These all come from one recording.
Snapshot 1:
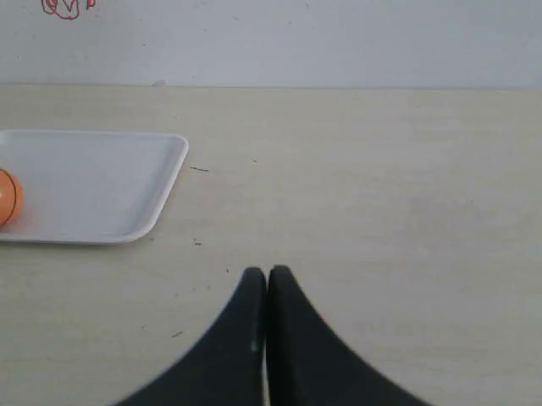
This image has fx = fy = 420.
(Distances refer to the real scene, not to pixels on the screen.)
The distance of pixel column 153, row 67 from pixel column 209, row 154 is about 246 millimetres.
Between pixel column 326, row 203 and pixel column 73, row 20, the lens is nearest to pixel column 326, row 203.
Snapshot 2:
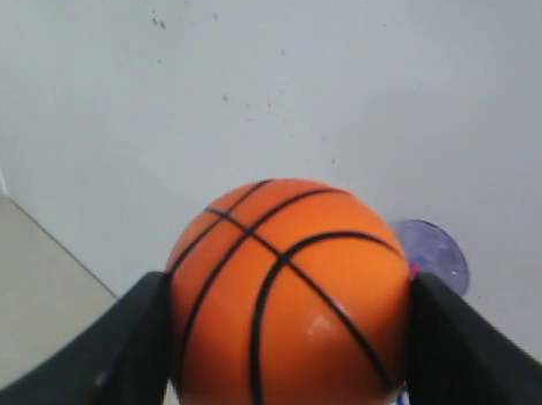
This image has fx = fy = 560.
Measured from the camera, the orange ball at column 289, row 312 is 100 millimetres away.
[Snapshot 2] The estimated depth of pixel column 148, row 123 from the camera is 416 millimetres.
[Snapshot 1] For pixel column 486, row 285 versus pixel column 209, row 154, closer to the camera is pixel column 486, row 285.
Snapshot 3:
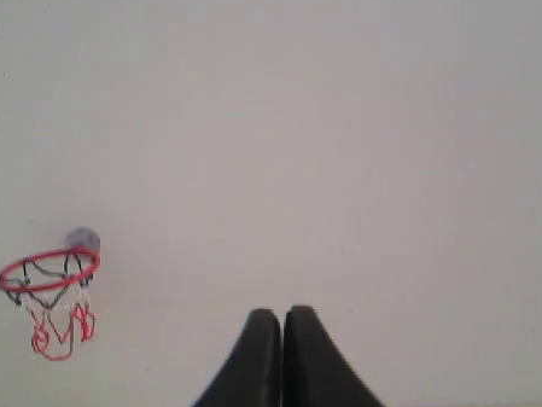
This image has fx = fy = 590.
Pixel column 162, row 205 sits 683 millimetres from the camera.
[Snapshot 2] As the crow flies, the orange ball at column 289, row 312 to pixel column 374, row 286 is 18 millimetres.
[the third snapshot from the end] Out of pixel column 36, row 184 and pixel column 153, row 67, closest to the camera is pixel column 36, row 184.
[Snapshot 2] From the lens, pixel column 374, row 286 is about 107 millimetres away.
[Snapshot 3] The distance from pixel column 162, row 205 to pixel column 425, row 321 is 325 millimetres.
